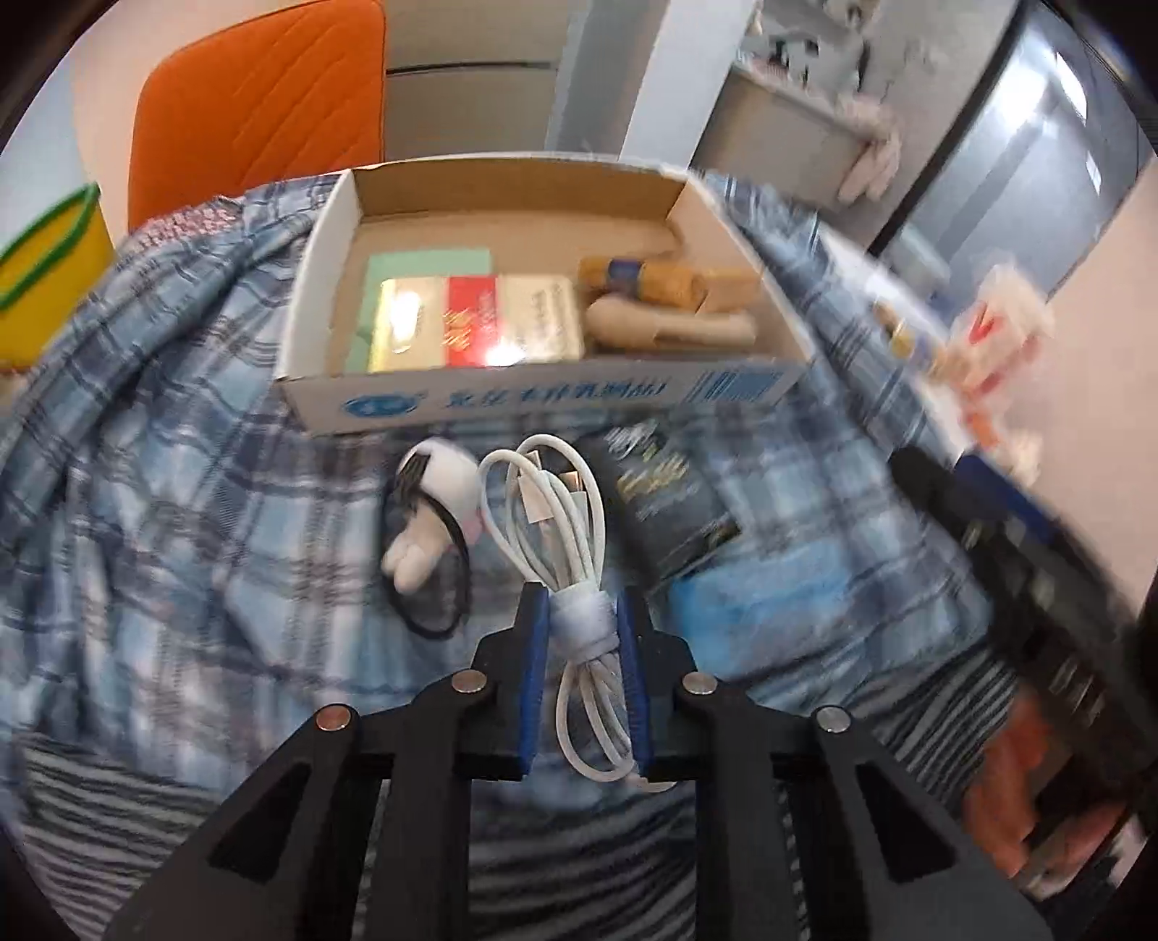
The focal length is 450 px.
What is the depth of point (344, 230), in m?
0.205
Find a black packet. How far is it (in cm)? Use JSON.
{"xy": [669, 514], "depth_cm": 16.0}
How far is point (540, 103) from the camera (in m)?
0.701
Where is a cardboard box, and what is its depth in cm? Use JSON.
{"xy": [541, 211], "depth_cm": 26.6}
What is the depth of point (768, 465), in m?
0.210
